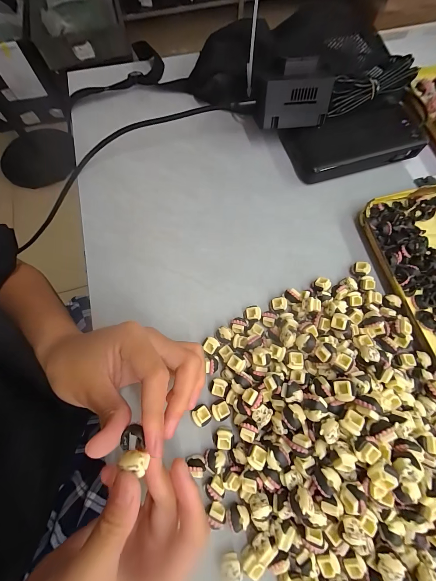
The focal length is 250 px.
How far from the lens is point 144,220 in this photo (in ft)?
0.939

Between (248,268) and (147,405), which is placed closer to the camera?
(147,405)

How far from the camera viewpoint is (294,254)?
27.1cm

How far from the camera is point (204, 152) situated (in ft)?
1.042

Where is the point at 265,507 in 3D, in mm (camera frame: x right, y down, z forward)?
(34, 157, 177)

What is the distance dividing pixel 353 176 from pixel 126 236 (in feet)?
0.935

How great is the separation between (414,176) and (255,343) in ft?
1.020

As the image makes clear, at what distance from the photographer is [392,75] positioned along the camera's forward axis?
0.981 ft

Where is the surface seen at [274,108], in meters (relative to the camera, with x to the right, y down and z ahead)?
(0.063, -0.204, 0.275)

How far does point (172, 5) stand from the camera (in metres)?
1.612

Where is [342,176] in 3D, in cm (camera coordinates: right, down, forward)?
(15.4, -14.1, 30.3)

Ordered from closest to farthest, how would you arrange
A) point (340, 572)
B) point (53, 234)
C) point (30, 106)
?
point (340, 572)
point (53, 234)
point (30, 106)

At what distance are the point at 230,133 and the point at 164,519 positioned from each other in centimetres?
39.8

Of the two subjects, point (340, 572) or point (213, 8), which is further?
point (213, 8)

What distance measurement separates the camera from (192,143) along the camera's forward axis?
325mm

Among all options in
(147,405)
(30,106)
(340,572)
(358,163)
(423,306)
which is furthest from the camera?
(30,106)

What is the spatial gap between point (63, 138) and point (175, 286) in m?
1.587

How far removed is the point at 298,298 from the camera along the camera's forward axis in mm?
242

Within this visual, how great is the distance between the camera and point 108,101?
1.127ft

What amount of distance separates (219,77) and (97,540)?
445mm

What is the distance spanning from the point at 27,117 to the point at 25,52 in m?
0.307

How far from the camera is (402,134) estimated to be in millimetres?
297
